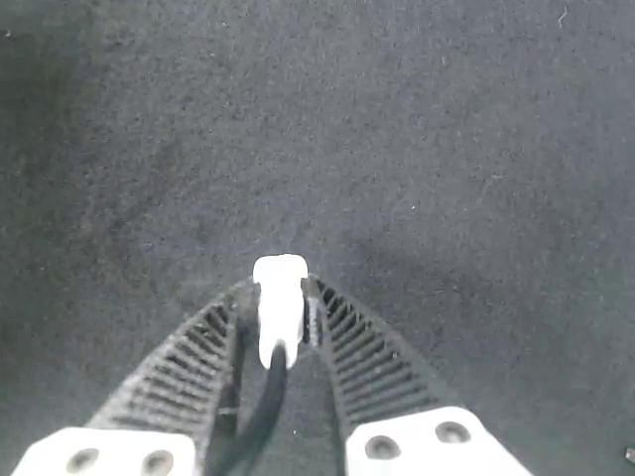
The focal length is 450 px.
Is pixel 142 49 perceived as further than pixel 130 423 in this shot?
Yes

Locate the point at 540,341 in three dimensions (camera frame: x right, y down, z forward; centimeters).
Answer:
(9.4, 4.6, 18.6)

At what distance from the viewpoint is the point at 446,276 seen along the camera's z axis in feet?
0.608

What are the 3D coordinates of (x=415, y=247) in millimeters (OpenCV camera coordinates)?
(43, 7, 185)

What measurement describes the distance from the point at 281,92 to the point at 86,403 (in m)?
0.143

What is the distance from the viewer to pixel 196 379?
89 millimetres

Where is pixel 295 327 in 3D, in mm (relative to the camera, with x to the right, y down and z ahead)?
(-4, 25, 117)

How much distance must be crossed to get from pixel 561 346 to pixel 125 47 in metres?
0.216

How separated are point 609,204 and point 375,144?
0.104m

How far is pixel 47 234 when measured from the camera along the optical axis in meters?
0.175

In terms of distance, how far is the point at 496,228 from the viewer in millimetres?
188

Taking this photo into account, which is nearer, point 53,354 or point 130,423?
point 130,423

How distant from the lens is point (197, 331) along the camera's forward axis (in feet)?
0.333

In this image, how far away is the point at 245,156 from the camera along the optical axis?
0.183 m

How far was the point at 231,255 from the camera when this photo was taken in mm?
180

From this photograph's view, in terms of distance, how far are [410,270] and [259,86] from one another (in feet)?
0.319

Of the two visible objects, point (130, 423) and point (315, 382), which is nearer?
point (130, 423)

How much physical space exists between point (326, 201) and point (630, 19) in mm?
159

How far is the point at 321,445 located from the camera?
177 mm

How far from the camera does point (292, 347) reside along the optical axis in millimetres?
117

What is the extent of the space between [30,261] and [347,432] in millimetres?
151
